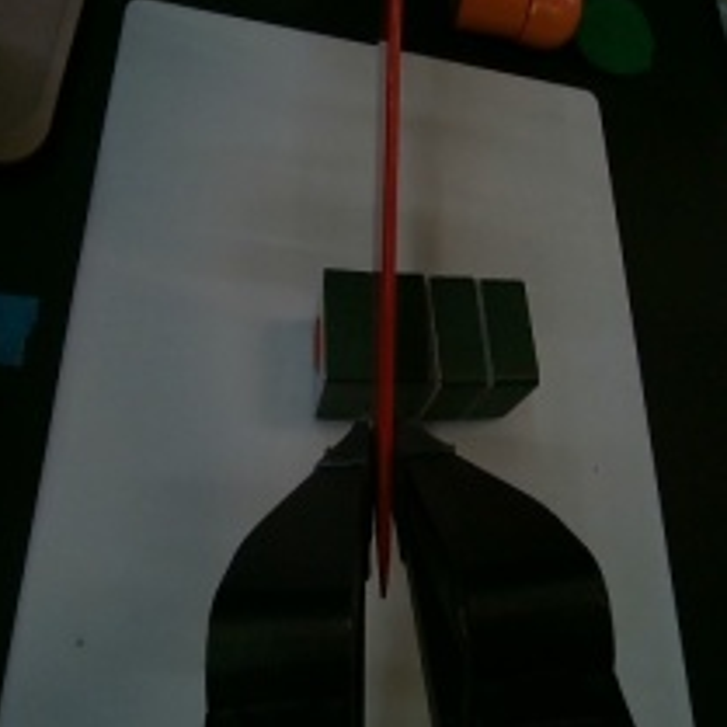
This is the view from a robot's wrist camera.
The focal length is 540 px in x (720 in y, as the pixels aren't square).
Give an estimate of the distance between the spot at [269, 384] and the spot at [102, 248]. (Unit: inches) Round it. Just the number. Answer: 3
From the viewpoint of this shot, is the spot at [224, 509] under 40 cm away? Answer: Yes
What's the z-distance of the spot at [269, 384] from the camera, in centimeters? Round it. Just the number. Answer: 22
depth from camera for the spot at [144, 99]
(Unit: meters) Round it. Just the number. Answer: 0.25
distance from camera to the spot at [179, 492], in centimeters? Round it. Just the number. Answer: 20
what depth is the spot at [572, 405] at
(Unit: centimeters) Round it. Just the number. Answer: 24
